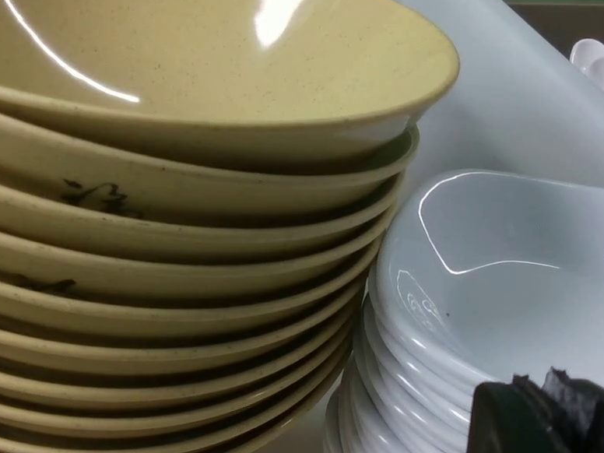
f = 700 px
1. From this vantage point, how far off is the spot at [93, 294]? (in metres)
0.199 m
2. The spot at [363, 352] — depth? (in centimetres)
27.2 cm
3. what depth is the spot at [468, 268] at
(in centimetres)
29.5 cm
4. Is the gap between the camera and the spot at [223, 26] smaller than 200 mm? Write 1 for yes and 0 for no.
0
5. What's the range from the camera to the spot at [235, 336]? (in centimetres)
22.6 cm
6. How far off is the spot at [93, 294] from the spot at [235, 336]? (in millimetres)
49 mm
